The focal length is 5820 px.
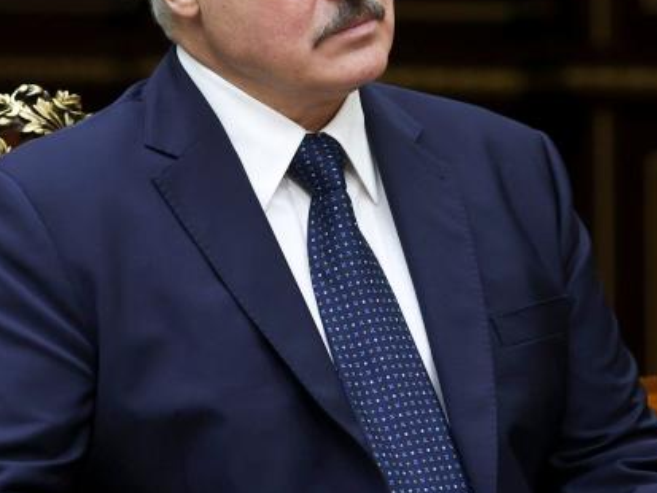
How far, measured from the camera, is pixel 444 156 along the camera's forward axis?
4.92 meters

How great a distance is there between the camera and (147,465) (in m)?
4.48

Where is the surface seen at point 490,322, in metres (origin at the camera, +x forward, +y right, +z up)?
(4.74, 0.13, -0.06)

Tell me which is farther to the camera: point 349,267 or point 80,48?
point 80,48

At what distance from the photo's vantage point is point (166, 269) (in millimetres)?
4581

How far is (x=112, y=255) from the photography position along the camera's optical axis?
4570mm

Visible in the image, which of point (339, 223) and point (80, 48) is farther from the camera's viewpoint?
point (80, 48)

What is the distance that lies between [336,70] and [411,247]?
22 cm

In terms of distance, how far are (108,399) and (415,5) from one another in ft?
24.0

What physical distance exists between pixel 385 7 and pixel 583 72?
24.4 ft

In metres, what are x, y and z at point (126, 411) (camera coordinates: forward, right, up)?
(4.46, -0.15, -0.13)

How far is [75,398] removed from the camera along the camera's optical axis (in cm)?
446

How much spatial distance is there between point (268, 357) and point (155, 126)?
29cm

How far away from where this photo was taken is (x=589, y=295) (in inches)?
193

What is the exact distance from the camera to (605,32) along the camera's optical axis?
1206 centimetres

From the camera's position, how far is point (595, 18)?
39.7ft

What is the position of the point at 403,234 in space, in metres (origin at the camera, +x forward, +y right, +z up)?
(4.78, 0.06, 0.01)

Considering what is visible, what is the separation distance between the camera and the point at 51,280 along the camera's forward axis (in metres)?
4.50

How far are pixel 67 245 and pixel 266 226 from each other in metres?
0.18

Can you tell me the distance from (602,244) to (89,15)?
1.19 m

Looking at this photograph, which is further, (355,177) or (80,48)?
(80,48)
